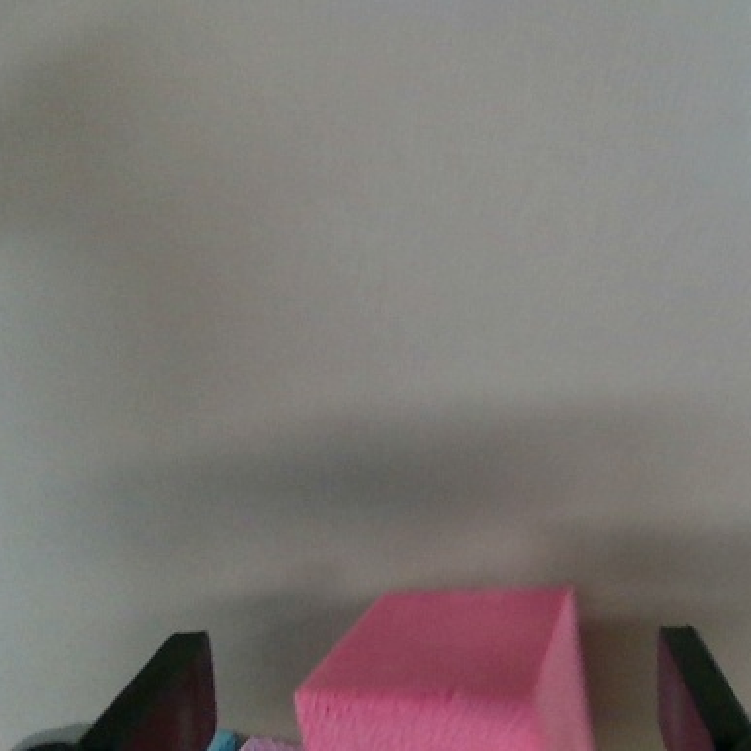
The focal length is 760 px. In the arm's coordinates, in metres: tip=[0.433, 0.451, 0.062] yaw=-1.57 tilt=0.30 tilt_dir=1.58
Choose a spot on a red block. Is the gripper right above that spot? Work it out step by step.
Red block: at (444, 712)
Going straight down, the gripper lands at: (512, 540)
Error right in the picture ≈ 0.001 m
Error up in the picture ≈ -0.018 m
Picture right, in the arm's axes = (cos(yaw), sin(yaw)) = (cos(-1.57), sin(-1.57)) = (0.001, -1.000)
Picture up, in the arm's axes = (-sin(yaw), cos(yaw)) = (1.000, 0.001)
Move = error right × picture right + error up × picture up = 0.001 × (0.001, -1.000) + (-0.018) × (1.000, 0.001) = (-0.018, -0.001) m
New position = tip + move = (0.433, 0.451) + (-0.018, -0.001) = (0.415, 0.450) m
Distance to move = √((-0.018)² + (-0.001)²) = 0.018 m
Lined up (within 0.02 m)? 0.018 < 0.02, so yes
